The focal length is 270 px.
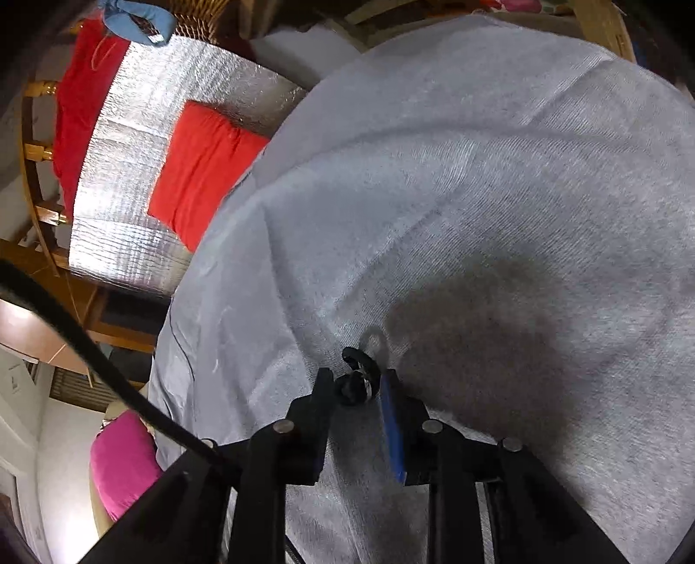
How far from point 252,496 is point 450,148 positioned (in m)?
0.175

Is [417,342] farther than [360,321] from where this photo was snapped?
No

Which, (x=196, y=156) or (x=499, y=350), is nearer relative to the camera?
(x=499, y=350)

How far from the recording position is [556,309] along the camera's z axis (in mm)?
79

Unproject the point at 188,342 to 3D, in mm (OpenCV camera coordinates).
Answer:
(-387, 88, 545)

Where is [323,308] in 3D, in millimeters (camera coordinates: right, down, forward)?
(-19, 2, 185)

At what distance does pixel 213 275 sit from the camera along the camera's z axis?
516mm

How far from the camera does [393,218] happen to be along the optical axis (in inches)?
6.03

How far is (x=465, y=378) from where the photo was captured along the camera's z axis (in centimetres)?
10.2

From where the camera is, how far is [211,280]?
1.684ft

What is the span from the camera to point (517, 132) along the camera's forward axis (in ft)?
0.311

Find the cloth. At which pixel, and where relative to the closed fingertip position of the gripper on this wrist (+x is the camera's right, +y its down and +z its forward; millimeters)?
(500, 195), offset (68, -88, -26)

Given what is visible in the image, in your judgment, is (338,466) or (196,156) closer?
(338,466)

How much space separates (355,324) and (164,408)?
0.812 m

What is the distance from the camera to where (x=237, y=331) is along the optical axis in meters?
0.304

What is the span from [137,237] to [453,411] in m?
1.098

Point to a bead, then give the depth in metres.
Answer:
(359, 378), 0.137 metres

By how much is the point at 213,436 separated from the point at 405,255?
378 mm

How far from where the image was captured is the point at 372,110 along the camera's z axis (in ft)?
0.656
